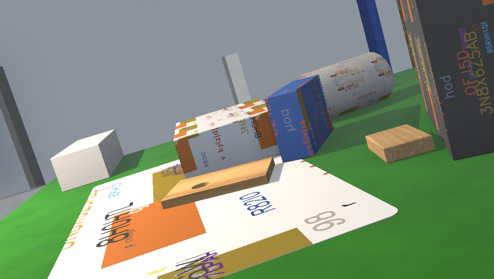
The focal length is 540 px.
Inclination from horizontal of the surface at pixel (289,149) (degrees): 90 deg
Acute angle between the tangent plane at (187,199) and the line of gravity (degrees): 0 deg
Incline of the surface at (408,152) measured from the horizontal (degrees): 90 deg
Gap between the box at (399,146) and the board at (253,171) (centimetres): 9.0 cm
